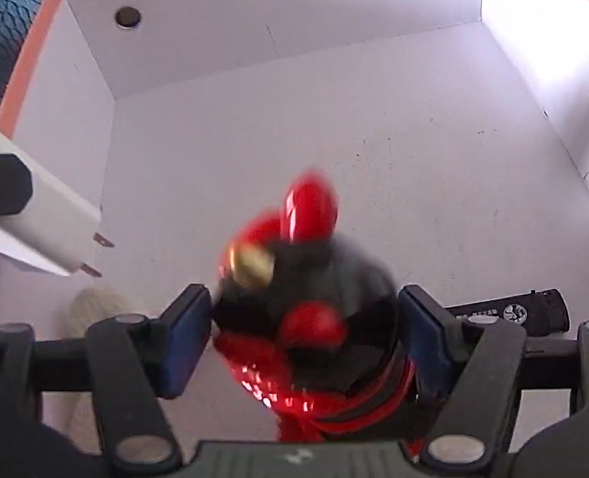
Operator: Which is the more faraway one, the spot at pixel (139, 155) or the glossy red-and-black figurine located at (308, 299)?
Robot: spot at pixel (139, 155)
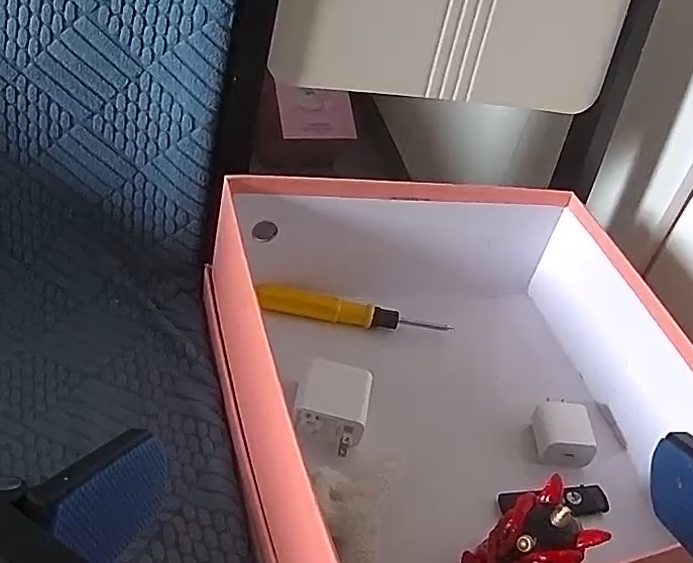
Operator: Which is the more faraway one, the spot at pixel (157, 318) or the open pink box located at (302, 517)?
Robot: spot at pixel (157, 318)
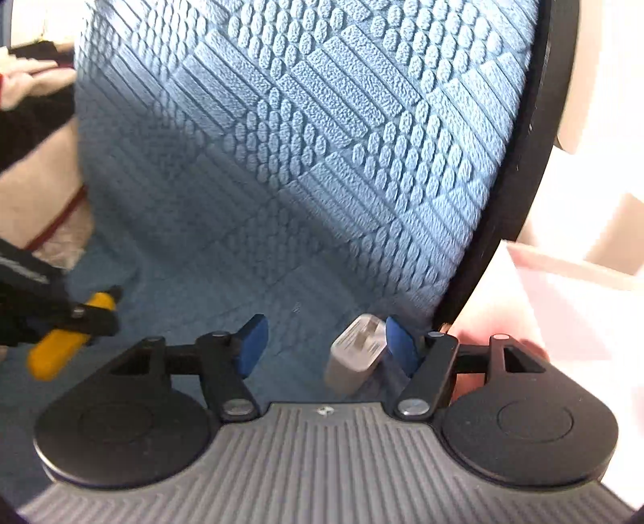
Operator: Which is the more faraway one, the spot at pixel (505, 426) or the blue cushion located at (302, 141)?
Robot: blue cushion located at (302, 141)
